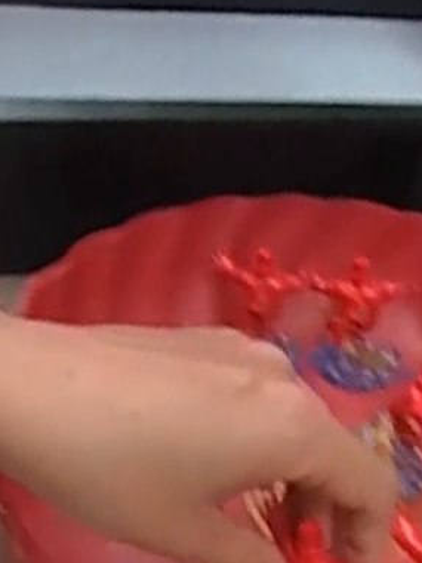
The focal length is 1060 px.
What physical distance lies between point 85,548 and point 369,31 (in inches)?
19.16

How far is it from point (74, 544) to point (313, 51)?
0.471 metres

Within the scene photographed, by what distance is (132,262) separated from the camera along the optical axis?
43.5 cm

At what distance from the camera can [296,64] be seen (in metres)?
0.734

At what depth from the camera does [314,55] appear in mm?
734

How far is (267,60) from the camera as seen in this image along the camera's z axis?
72.9 cm

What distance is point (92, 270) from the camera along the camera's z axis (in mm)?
426

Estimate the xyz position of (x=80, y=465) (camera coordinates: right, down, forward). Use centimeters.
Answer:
(-3.2, 4.6, 28.1)

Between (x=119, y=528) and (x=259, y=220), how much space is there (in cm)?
19.6

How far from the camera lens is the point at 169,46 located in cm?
71.3

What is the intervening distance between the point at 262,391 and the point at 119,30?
463 mm

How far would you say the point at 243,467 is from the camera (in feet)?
0.927

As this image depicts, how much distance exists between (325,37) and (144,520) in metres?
0.509

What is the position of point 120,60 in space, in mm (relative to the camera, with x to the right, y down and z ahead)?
(-60, -148, 708)

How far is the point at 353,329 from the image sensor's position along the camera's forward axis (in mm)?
438

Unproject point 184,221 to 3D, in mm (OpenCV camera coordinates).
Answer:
(-11, -25, 441)

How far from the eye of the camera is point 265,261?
1.393ft
